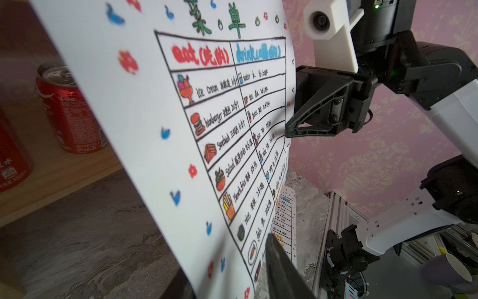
The left-right offset of the red can located at 77,130 with respect to the end effector is 21.9cm left.
The forward distance from the fingertips along the approach axis to the sheet located at 183,71 is 1.1cm.
Measured against the claw, the sheet located at 183,71 lies left.
The along-axis distance from the fingertips to the red can located at 77,130 works out to 15.2cm.
